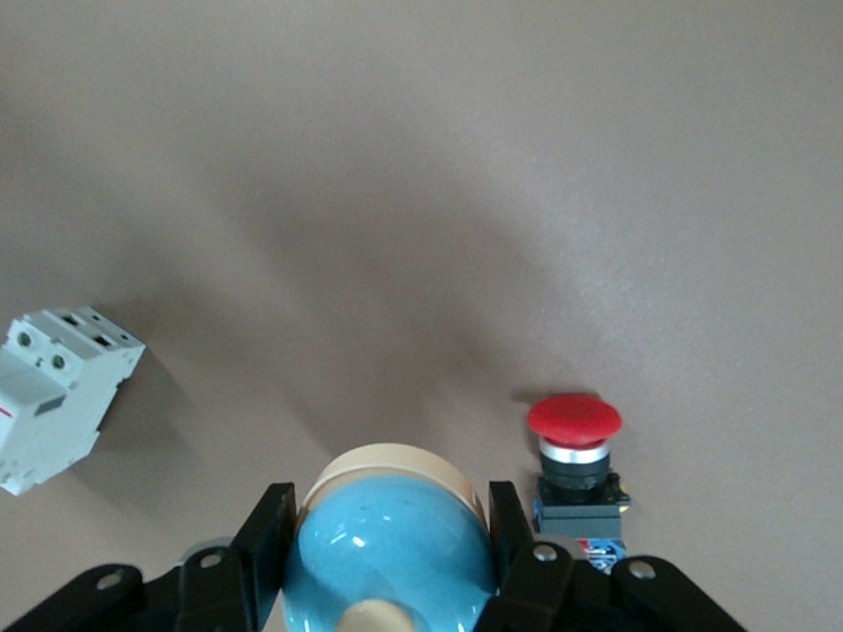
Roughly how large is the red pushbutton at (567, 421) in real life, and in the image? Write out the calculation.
Actual span ≈ 3.6 cm
Endpoints: (528, 421), (621, 421)
Apparent span = 621 - 528 = 93 px
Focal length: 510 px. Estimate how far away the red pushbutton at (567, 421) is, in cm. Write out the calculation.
Distance = focal length · actual span / apparent span = 510 · 3.6 / 93 = 19.7 cm
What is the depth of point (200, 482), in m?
0.261
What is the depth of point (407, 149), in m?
0.224
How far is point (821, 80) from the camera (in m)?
0.201
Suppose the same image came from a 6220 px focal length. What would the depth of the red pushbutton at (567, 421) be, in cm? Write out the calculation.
Distance = focal length · actual span / apparent span = 6220 · 3.6 / 93 = 240.8 cm
